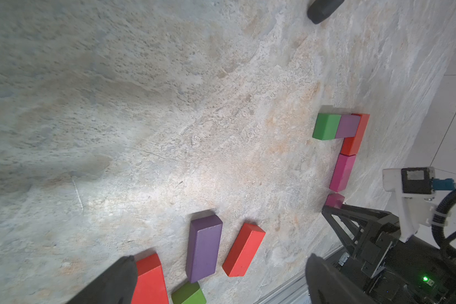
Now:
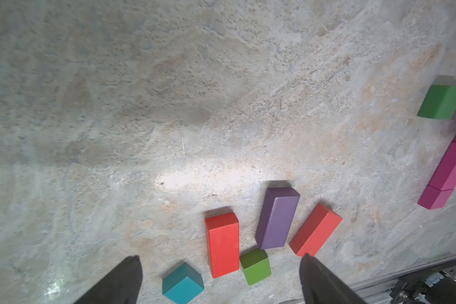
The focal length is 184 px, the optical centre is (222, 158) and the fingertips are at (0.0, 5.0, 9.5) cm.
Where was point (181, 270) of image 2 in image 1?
out of view
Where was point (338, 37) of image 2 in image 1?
[237, 78]
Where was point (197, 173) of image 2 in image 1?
[104, 224]
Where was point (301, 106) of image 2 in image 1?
[212, 141]
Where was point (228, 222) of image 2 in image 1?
[149, 267]
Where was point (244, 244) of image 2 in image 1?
[175, 280]
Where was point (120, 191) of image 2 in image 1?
out of view
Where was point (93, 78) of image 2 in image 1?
out of view
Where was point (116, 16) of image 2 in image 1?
out of view
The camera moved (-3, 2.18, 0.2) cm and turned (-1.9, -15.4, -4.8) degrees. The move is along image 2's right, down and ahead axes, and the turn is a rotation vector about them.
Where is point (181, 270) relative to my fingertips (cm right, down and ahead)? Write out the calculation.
Same point in image 1: out of view, so can't triangulate
Depth: about 17.8 cm
Right of the camera: about -3.9 cm
Down from the camera: about 10.1 cm
Offset = (right, down, depth) - fingertips = (-3.9, 10.1, 17.8) - (0.0, 5.0, 9.5) = (-3.9, 5.1, 8.3) cm
Between the fingers? no
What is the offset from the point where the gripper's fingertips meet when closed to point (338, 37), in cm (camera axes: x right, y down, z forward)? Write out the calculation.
Same point in image 1: (237, 78)
Lens distortion: small
With the camera's turn undone = (237, 78) rotated by (1.9, 15.4, 4.8) degrees = (298, 69)
Parallax in x = 298 - 338 = -40 px
Pixels from centre = 298 - 222 = 76 px
Depth = (focal length * move right - pixels from centre * move ahead) / parallax = (184 * (-3) - 76 * 0.2) / (-40) = (-552 - 15.2) / (-40) = -567.2 / (-40) = 14.2 cm
Right of the camera: about 9.0 cm
Down from the camera: about -8.8 cm
Offset = (right, down, depth) - fingertips = (9.0, -8.8, 14.2) - (0.0, 5.0, 9.5) = (9.0, -13.8, 4.7) cm
Between the fingers? no
